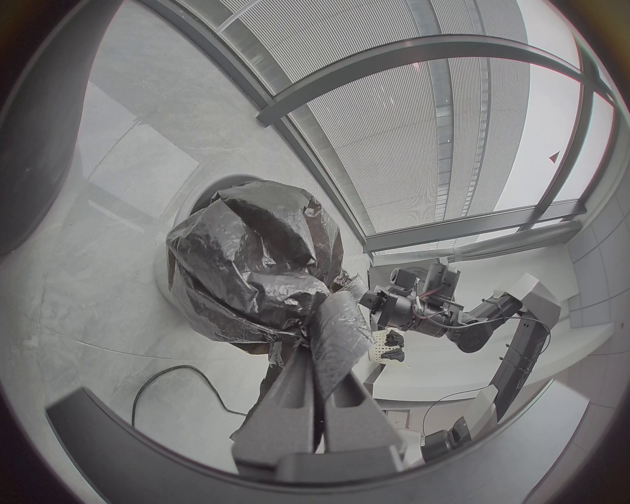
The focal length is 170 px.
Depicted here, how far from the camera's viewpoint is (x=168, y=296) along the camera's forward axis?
0.798 ft
